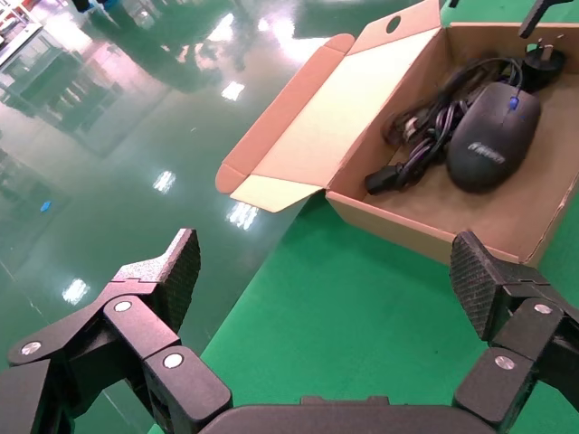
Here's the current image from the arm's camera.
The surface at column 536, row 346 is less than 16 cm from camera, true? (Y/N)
Y.
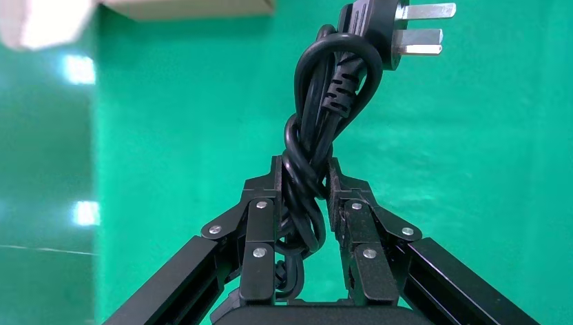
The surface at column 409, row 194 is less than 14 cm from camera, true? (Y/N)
N.
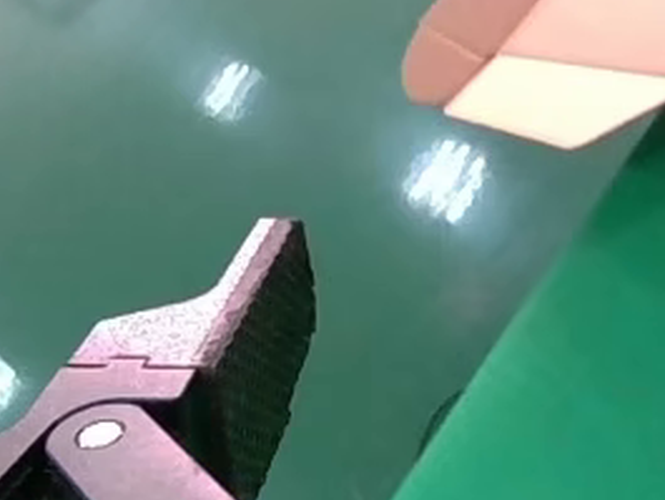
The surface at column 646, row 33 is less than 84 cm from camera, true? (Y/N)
Y.
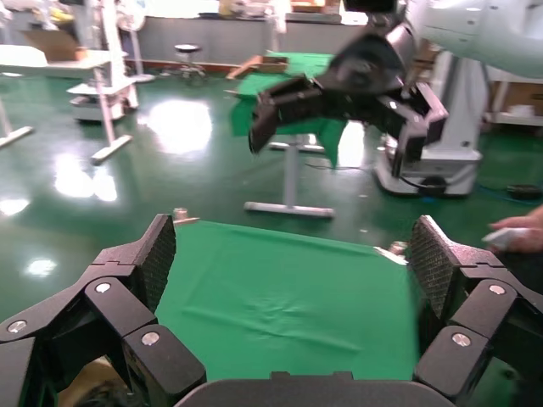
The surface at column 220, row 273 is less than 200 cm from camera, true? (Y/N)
Y.
